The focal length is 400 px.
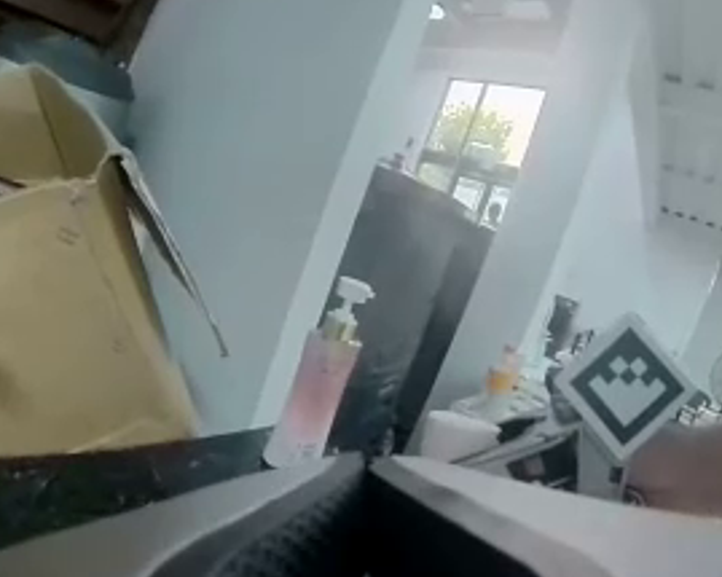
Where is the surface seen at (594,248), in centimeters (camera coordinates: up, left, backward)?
(52.8, -322.2, -510.0)

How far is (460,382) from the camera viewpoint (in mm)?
1502

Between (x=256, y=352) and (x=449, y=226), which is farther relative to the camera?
(x=449, y=226)

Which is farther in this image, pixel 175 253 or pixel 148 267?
pixel 148 267

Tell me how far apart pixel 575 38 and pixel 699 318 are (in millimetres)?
5253

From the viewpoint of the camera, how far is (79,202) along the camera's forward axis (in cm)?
26.0

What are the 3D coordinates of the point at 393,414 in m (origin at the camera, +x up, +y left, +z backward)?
(-0.481, -0.121, -1.505)

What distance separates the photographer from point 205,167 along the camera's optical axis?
1.12m

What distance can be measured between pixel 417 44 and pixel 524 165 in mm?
810

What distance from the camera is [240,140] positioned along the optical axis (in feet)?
3.33

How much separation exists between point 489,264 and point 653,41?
2.23 metres

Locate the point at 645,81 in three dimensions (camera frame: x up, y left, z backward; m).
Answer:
(1.488, -2.086, -2.372)

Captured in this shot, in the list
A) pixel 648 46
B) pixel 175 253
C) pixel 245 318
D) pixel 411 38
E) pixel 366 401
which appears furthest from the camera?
pixel 648 46

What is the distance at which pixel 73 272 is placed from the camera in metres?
0.29

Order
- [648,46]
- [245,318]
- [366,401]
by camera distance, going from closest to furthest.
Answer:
1. [245,318]
2. [366,401]
3. [648,46]

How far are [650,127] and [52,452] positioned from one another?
4116 millimetres

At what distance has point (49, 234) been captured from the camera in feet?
0.85

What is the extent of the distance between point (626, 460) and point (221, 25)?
1.58 m

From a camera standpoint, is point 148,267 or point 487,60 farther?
point 487,60

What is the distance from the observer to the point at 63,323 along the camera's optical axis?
0.995ft

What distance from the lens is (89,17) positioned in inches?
61.03

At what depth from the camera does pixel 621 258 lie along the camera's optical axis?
5077mm

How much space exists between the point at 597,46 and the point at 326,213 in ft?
4.31
